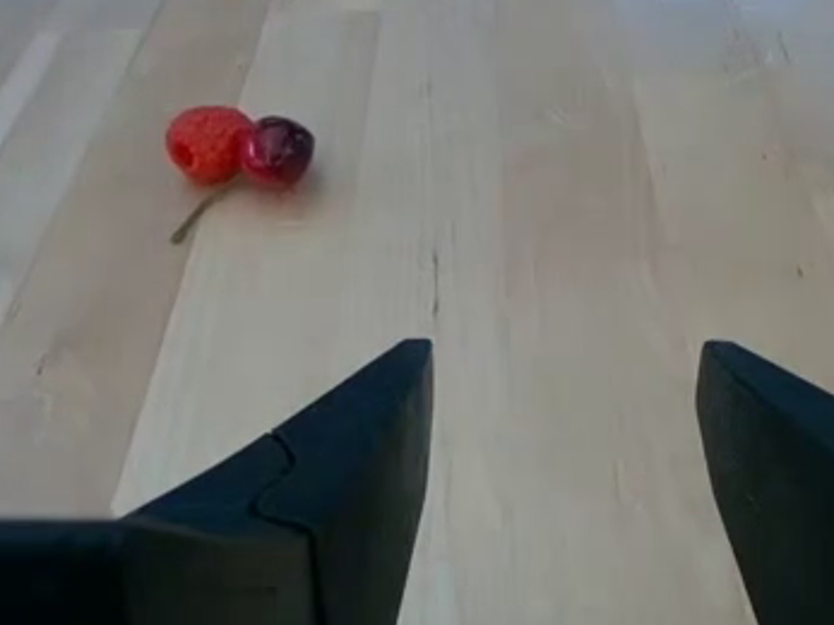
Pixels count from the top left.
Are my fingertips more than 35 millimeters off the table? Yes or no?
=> yes
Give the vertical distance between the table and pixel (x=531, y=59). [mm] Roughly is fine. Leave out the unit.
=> 0
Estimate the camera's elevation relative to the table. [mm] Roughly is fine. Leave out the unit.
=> 172
